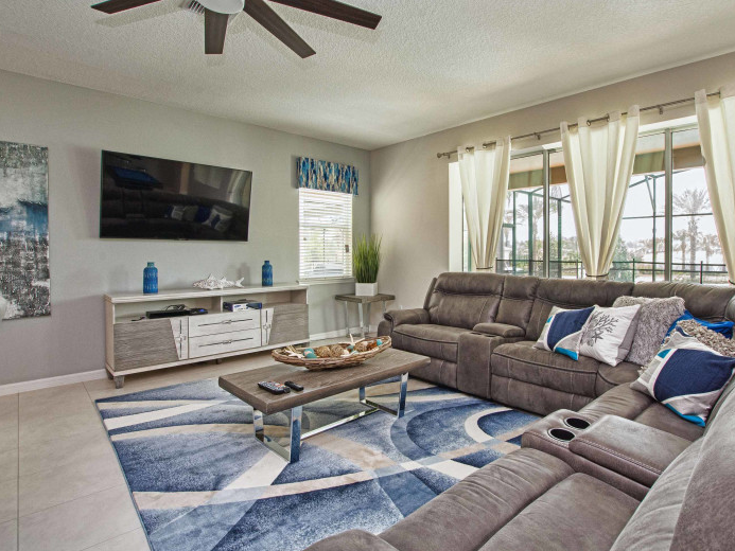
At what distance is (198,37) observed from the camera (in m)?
3.09

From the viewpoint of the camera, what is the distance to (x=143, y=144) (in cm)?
436

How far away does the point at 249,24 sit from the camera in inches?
114

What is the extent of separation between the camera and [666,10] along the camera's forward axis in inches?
104

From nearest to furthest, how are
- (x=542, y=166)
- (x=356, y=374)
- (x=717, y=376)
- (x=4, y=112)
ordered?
(x=717, y=376), (x=356, y=374), (x=4, y=112), (x=542, y=166)

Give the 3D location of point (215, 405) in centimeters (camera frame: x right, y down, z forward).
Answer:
(-114, 99, 333)

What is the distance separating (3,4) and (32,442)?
266cm

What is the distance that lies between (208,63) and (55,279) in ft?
7.59

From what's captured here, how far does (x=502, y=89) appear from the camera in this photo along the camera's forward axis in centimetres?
398

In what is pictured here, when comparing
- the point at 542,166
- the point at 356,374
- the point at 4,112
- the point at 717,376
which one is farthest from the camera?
the point at 542,166

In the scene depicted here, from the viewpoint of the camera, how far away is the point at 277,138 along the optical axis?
17.5 feet

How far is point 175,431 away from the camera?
286 cm

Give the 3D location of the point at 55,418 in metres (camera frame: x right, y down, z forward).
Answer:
(-2.19, 1.01, 3.15)

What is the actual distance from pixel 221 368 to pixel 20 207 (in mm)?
2178

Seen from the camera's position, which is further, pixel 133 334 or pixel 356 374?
pixel 133 334

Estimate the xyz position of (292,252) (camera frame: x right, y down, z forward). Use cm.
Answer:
(-95, -29, 551)

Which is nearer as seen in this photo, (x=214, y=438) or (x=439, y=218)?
(x=214, y=438)

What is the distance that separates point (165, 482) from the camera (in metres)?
2.23

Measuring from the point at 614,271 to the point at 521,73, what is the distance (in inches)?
81.1

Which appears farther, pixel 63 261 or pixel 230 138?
pixel 230 138

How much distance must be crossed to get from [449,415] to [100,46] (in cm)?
365

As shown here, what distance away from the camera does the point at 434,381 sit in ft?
12.0

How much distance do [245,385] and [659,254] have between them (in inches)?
145
